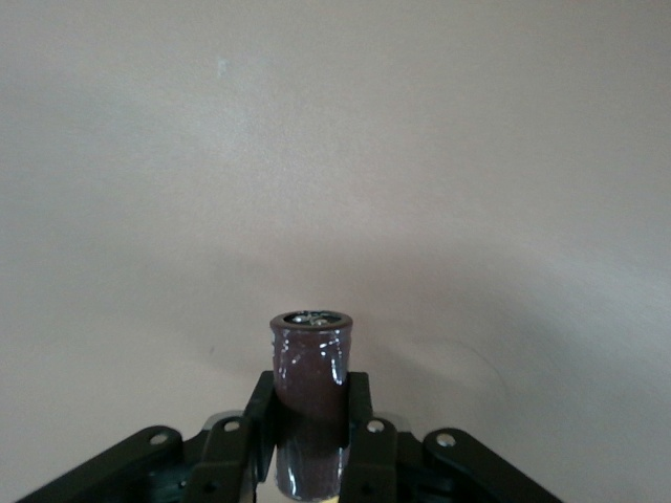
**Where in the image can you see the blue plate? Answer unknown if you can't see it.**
unknown

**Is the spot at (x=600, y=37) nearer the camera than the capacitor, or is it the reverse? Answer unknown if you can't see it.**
the capacitor

